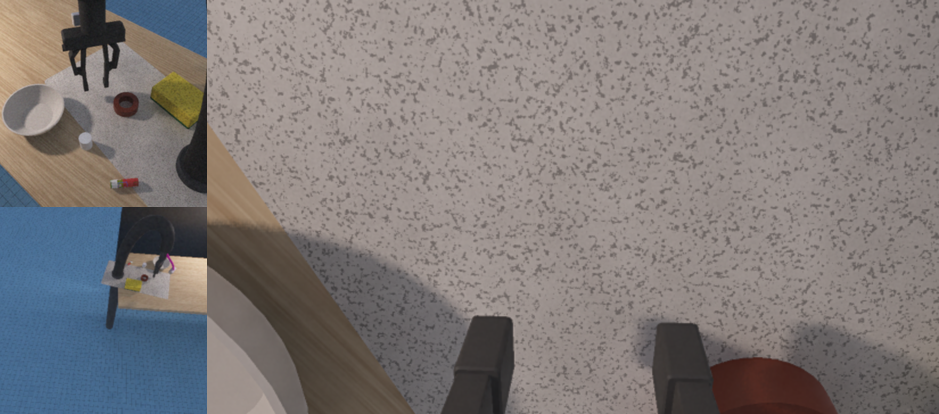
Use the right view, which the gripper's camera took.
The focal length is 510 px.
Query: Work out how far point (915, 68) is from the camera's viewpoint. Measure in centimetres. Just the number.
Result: 12.1
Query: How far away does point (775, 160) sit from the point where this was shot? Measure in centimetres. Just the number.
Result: 13.2
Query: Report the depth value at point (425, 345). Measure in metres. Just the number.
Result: 0.164
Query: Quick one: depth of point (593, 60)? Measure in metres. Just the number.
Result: 0.125
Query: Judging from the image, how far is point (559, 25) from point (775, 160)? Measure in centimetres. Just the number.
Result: 6.5
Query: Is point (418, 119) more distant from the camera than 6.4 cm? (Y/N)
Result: Y.
